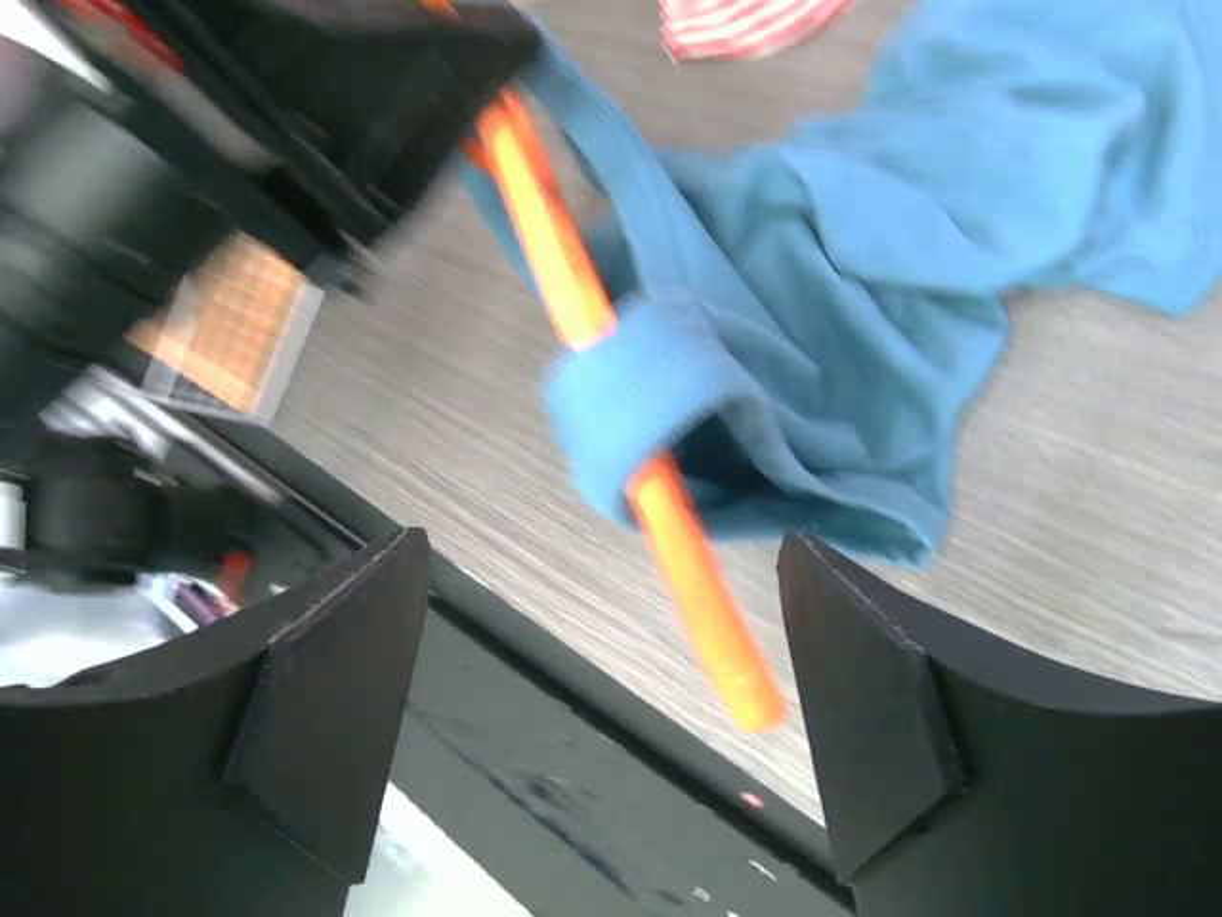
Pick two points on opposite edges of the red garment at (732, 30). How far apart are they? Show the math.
Physical span: about 8.2 cm
Endpoints: (663, 30), (814, 30)
Span in pixels = 814 - 663 = 151 px
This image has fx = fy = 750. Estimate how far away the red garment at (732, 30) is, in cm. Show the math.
Distance from the camera = focal length * physical span / span in pixels = 750 * 8.2 / 151 = 40.7 cm
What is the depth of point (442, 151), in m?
0.229
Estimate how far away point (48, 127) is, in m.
0.169
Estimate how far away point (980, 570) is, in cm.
31.7
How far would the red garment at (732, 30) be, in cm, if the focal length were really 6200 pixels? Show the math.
Distance from the camera = focal length * physical span / span in pixels = 6200 * 8.2 / 151 = 336.7 cm
